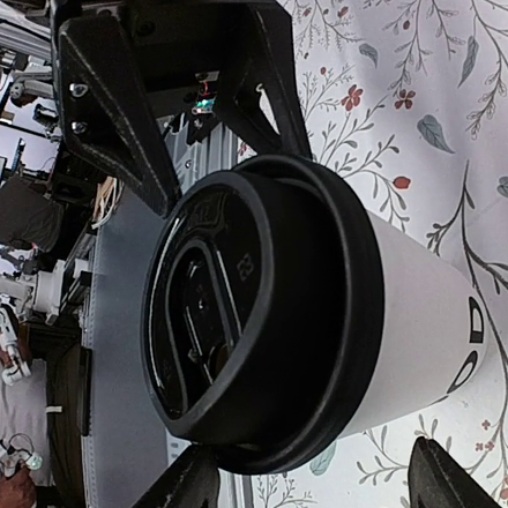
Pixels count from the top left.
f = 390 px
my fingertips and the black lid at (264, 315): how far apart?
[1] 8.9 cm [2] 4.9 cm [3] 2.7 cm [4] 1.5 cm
[2]

